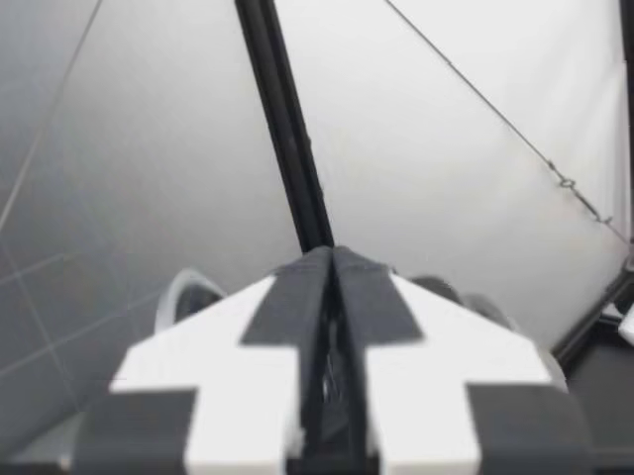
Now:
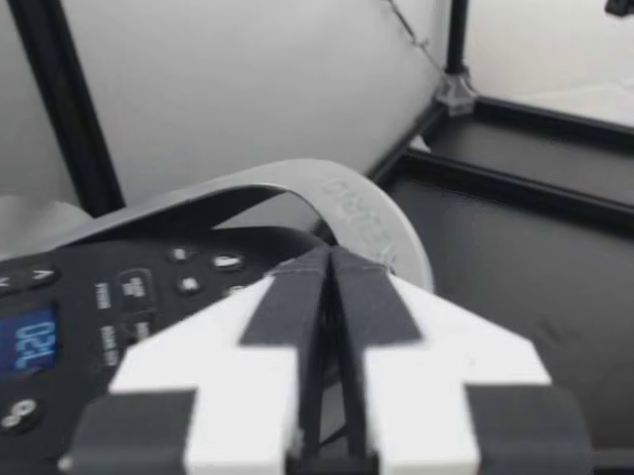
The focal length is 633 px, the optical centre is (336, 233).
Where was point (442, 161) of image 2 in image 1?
out of view
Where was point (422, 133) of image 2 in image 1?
[614, 300]
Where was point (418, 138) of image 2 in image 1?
[610, 305]
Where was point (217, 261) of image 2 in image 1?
hidden
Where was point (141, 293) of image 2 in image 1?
hidden
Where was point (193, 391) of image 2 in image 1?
on the gripper
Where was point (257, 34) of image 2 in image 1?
[460, 225]
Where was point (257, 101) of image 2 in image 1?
[461, 278]
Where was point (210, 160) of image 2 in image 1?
hidden
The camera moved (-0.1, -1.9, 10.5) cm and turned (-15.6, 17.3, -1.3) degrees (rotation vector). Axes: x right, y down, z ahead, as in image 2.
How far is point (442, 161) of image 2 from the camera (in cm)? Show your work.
Same point in image 1: out of view, so can't triangulate
Estimated depth ≈ 58.7 cm
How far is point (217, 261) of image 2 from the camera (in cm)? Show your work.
Same point in image 1: hidden, so can't triangulate
Estimated depth ≈ 20.0 cm
